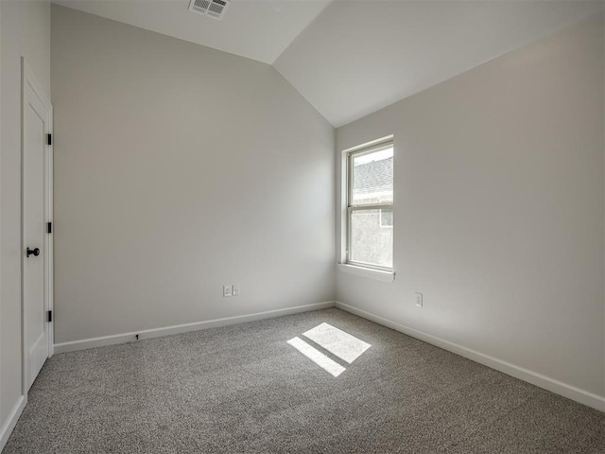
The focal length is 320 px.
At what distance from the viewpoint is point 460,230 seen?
9.12 feet

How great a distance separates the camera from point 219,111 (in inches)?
138

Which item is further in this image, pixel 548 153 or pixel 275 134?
pixel 275 134

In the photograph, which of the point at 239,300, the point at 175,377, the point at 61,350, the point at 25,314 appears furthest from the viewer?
the point at 239,300

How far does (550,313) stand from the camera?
2211 millimetres

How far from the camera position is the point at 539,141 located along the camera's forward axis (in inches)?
88.6

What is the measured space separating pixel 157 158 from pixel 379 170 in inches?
94.0

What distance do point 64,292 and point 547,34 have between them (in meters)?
4.21

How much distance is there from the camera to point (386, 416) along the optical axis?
1885mm

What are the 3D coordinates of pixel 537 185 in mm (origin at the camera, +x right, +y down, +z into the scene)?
(1648, -289, 2266)

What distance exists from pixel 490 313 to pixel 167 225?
2.99m

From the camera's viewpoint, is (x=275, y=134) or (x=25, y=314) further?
(x=275, y=134)

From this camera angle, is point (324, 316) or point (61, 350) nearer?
point (61, 350)

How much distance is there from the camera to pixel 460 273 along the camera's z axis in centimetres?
278

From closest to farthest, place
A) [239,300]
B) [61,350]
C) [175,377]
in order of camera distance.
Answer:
[175,377]
[61,350]
[239,300]

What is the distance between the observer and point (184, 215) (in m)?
3.31

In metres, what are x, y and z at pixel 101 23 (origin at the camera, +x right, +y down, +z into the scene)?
(-1.82, -1.84, 2.92)

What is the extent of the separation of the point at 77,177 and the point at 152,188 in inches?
23.7

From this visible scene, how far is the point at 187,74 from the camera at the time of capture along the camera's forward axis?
10.9ft

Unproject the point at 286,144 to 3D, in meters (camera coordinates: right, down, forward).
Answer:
(-0.19, -1.01, 3.92)

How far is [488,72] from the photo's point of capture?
2545 millimetres

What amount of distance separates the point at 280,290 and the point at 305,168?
1544 millimetres

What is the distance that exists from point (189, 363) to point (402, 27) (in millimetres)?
3226
